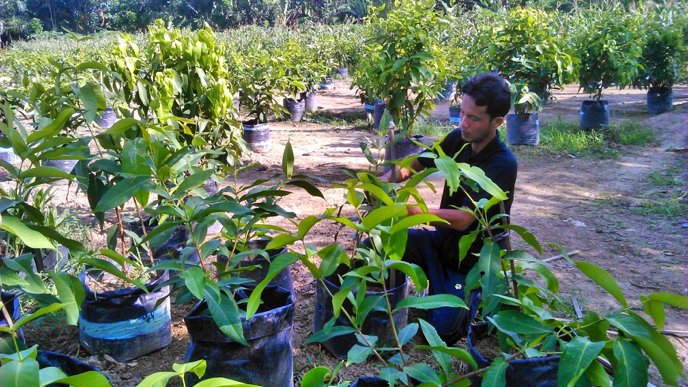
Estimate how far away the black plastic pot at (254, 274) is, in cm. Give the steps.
Edges: (217, 255), (290, 268)
Real size ≈ 38.5 cm
Apparent size = √((290 - 217)² + (268 - 255)²) = 74 px
Focal length ≈ 500 px
Depth = focal length · real size / apparent size = 500 · 38.5 / 74 = 260.1 cm
